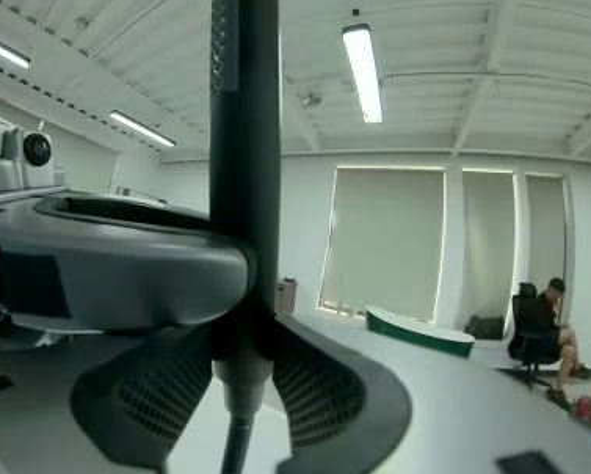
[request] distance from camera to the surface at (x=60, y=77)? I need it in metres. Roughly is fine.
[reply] Looks like 1.77 metres.
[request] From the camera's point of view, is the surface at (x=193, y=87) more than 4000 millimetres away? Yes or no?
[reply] No
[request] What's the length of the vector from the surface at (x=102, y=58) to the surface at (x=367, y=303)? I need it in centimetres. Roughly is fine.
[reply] Roughly 452 centimetres.
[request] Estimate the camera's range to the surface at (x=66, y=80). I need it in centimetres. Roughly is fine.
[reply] Approximately 187 centimetres.
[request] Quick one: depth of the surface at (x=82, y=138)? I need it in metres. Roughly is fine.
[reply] 3.04 metres from the camera.
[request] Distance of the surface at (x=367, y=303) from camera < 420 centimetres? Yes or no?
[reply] Yes
